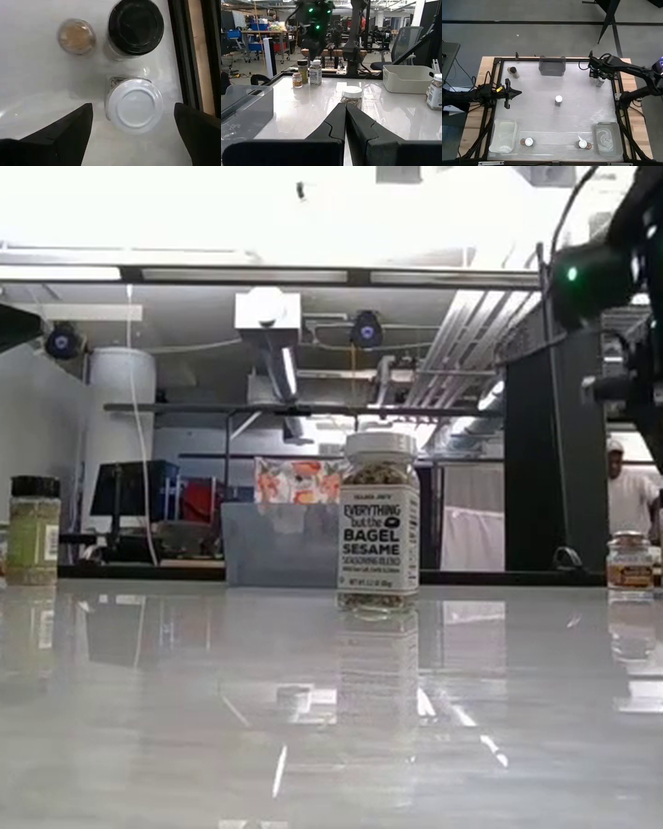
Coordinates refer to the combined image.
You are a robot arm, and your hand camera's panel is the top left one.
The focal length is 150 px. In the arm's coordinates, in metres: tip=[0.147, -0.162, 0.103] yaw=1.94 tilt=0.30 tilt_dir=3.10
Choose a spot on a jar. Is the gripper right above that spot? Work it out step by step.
Jar: at (135, 105)
Spot straight below the gripper: (132, 106)
Error right in the picture ≈ 0.002 m
Error up in the picture ≈ 0.000 m
Picture right, in the arm's axes = (cos(yaw), sin(yaw)) = (cos(1.94), sin(1.94)) = (-0.361, 0.933)
Picture up, in the arm's axes = (-sin(yaw), cos(yaw)) = (-0.933, -0.361)
Move = error right × picture right + error up × picture up = 0.002 × (-0.361, 0.933) + 0.000 × (-0.933, -0.361) = (-0.001, 0.002) m
Target = tip + move = (0.147, -0.162) + (-0.001, 0.002) = (0.146, -0.160) m
Distance to move = √((-0.001)² + 0.002²) = 0.002 m
Lined up (within 0.02 m)? 0.002 < 0.02, so yes
